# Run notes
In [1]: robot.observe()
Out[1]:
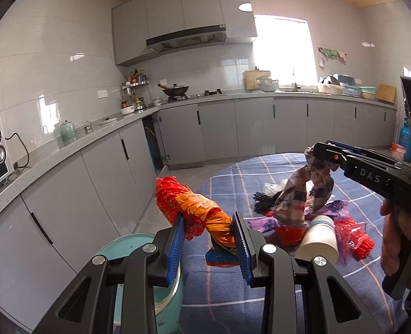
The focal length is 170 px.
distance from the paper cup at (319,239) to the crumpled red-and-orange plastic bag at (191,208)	0.2 meters
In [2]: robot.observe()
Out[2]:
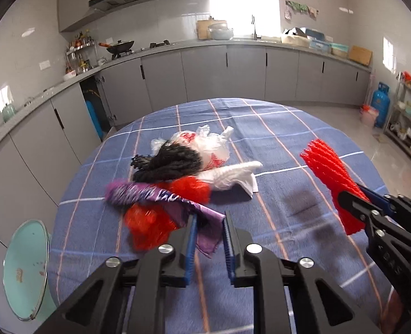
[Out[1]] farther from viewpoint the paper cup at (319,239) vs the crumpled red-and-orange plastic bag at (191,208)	The paper cup
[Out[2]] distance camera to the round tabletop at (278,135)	0.3 meters
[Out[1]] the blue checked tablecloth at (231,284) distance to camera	0.2 meters
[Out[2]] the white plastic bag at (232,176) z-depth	0.2 meters
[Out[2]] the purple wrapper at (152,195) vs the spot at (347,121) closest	The purple wrapper at (152,195)
